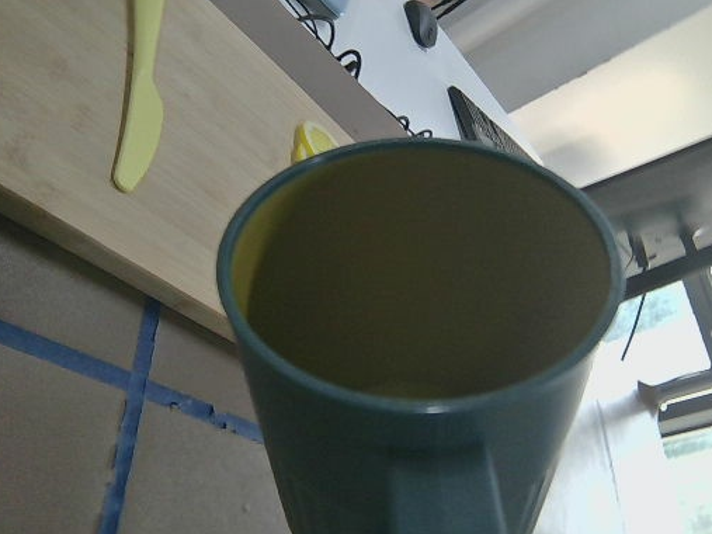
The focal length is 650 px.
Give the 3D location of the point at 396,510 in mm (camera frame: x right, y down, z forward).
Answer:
(6, 39, 104)

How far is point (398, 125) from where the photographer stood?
718 mm

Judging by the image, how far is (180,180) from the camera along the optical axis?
0.373 meters

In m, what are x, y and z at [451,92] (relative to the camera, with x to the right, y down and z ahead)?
(0.191, -0.349, 1.293)

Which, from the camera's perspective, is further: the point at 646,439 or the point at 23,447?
the point at 646,439

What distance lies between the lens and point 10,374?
273mm

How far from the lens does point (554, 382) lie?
11.4 centimetres

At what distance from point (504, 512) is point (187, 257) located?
261 mm

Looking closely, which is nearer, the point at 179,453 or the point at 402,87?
the point at 179,453

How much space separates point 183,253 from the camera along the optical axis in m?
0.355

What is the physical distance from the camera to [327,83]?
2.008 feet

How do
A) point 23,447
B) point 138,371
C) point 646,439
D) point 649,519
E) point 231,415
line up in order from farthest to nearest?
point 646,439 → point 649,519 → point 231,415 → point 138,371 → point 23,447

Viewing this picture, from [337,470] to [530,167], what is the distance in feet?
0.270

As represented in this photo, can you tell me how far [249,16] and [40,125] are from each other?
0.271 m

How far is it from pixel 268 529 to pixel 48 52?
0.271 m

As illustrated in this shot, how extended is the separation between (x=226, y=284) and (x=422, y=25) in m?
1.235

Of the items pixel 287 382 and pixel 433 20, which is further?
pixel 433 20

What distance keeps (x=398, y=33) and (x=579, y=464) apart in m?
0.785

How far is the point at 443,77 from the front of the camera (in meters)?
1.297

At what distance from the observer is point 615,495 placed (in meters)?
0.886

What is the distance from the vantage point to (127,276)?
331 millimetres

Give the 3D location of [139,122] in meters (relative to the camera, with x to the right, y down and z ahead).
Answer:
(-0.118, -0.078, 0.361)

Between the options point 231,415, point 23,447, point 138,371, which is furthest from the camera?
point 231,415
